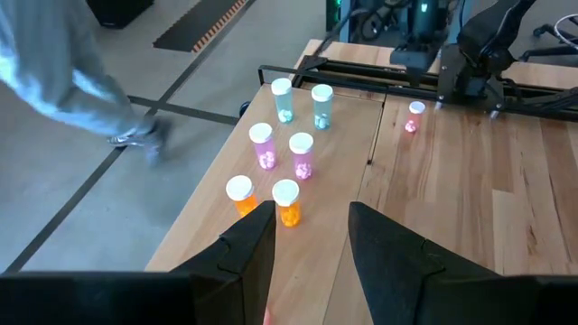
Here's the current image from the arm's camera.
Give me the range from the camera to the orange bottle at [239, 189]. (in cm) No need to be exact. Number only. 29
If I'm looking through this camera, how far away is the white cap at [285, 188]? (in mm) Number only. 286
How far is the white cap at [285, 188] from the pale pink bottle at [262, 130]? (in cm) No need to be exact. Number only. 9
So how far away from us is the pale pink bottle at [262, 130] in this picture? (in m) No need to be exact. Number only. 0.34
